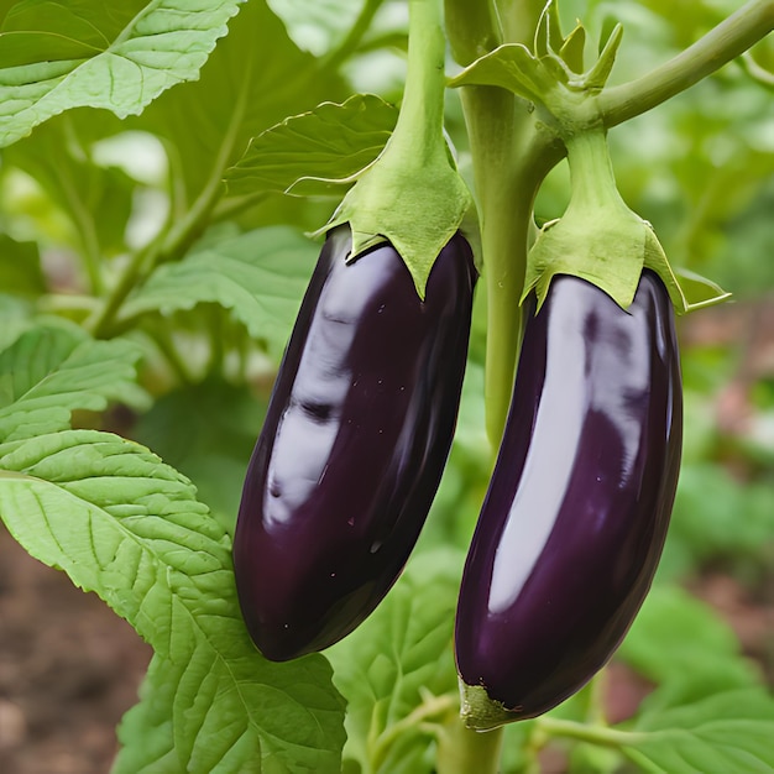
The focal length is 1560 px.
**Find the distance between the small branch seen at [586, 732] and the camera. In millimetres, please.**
Looks like 754 mm.

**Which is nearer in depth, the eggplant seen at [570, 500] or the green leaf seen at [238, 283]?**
That's the eggplant.

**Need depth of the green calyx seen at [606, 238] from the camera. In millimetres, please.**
Maybe 524 mm.

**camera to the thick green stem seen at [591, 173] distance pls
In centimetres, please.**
It's roughly 53.2 cm from the lens.

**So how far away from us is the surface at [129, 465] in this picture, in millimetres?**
About 575 mm from the camera.

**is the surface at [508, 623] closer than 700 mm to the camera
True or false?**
True.

